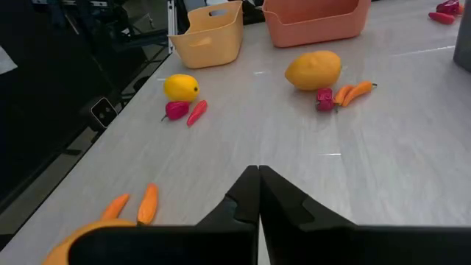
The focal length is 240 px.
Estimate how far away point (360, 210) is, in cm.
21.1
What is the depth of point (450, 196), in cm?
20.2
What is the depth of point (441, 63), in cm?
34.2
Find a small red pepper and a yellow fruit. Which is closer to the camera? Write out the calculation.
Small red pepper: at (200, 109), depth ≈ 38.0 cm
Yellow fruit: at (313, 71), depth ≈ 32.5 cm
Compare the depths: 32.5 < 38.0
Closer: yellow fruit
